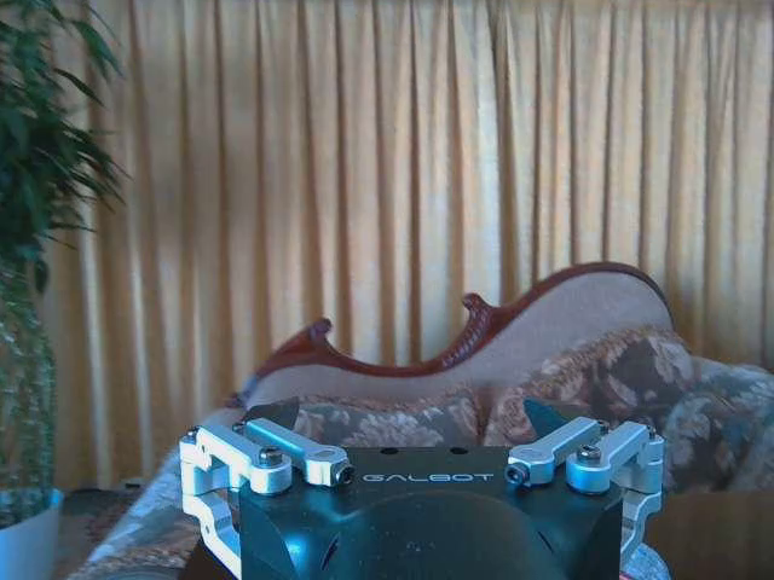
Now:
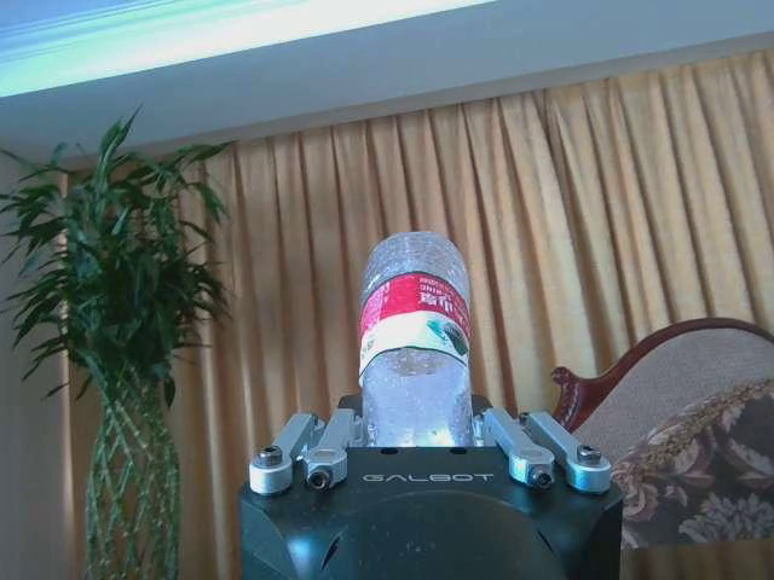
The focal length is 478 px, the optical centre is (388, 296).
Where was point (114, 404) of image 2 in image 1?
out of view
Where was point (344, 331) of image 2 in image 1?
[253, 228]
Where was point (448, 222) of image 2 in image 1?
[377, 125]
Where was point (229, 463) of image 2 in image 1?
[113, 356]
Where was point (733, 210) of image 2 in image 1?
[645, 160]
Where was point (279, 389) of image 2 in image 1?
[175, 283]
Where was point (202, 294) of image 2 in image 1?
[85, 167]
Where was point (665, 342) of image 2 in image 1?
[569, 280]
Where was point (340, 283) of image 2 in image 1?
[252, 174]
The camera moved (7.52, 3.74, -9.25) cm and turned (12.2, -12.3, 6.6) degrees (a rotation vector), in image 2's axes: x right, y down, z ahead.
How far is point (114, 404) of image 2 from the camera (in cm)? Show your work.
In image 1: out of view, so can't triangulate
Depth ≈ 168.1 cm
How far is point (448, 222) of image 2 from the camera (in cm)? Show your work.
In image 1: (377, 125)
Lens distortion: small
With the camera's turn undone = (377, 125) rotated by (-12.2, 12.3, -6.6) degrees = (466, 228)
Shift in x = 466 − 448 = 18 px
Pixels from centre = 466 − 388 = 78 px
Depth = (focal length × move right − pixels from centre × move ahead) ÷ shift = (478 × 7.52 − 78 × (-9.25)) ÷ 18 = (3594.56 − (-721.5)) ÷ 18 = 4316.06 ÷ 18 = 239.8 cm
